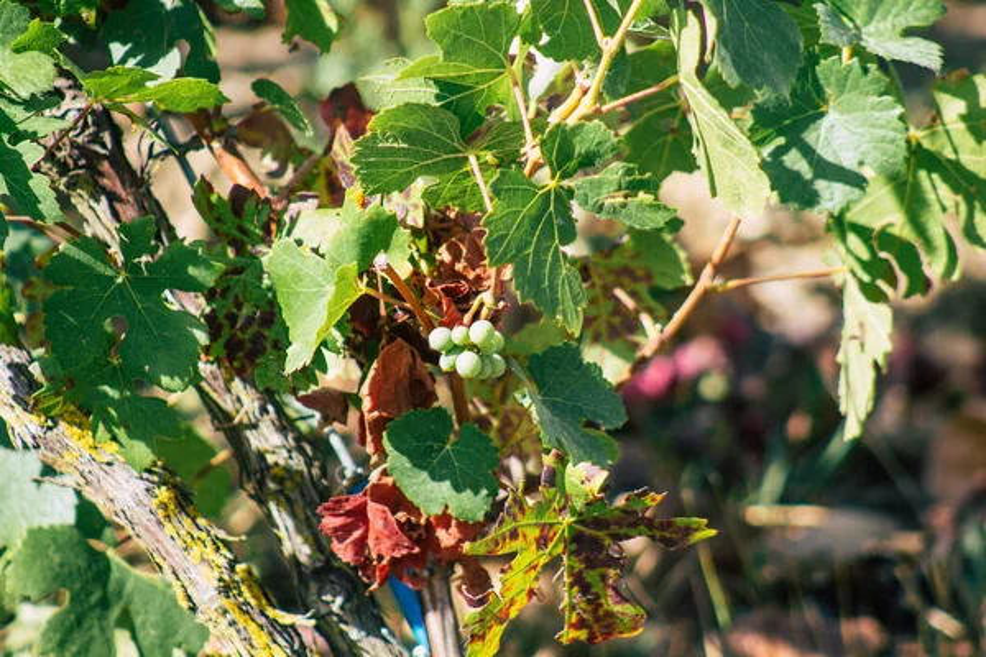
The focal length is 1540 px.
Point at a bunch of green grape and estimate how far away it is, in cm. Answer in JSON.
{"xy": [470, 350], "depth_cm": 90.7}
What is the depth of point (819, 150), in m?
0.975
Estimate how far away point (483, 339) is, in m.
0.890
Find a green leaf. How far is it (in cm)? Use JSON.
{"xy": [718, 133], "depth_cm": 87.2}
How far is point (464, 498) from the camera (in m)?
0.915
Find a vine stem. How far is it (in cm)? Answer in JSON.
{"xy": [687, 304], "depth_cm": 105.8}
